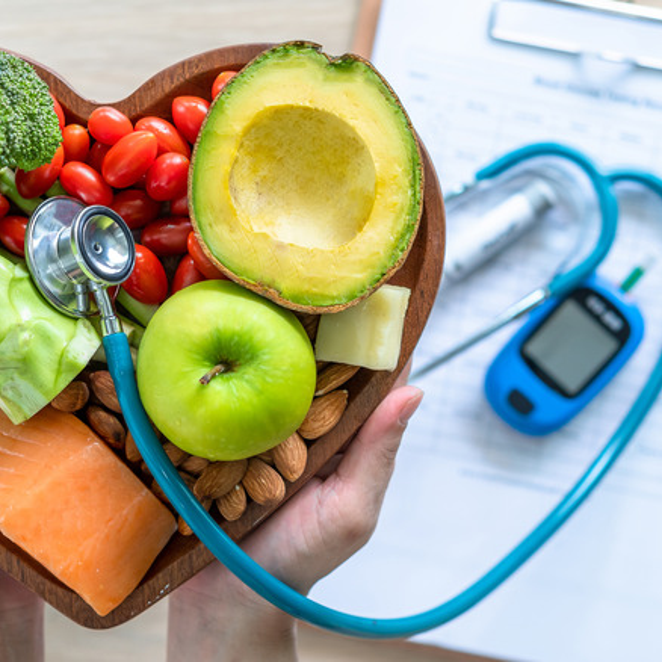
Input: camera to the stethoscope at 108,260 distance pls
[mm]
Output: 449 mm
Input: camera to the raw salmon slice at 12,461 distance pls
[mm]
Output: 466 mm
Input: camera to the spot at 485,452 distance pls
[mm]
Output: 584 mm
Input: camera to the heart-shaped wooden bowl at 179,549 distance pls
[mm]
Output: 477 mm
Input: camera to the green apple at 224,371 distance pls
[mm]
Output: 436 mm
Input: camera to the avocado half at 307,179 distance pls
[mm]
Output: 467 mm
